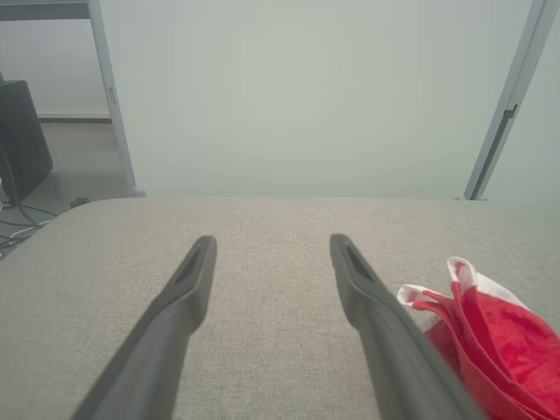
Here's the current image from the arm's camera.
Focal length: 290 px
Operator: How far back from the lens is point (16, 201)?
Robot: roughly 121.5 centimetres
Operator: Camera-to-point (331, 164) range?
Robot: roughly 81.0 centimetres
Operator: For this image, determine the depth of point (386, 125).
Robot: roughly 76.0 centimetres
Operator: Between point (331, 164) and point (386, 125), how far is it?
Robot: roughly 17.4 centimetres
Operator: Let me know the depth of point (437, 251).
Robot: roughly 35.6 centimetres
